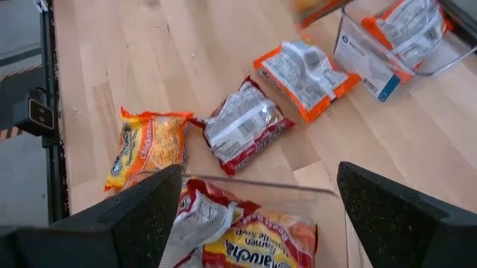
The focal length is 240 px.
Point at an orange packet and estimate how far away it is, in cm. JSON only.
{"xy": [151, 149], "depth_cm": 34.8}
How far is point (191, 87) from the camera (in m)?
0.43
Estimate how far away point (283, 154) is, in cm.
36.7
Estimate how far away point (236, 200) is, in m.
0.26
